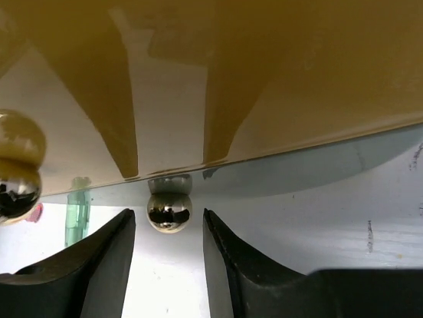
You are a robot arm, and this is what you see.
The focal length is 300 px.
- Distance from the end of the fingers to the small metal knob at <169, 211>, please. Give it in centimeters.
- 0.7 cm
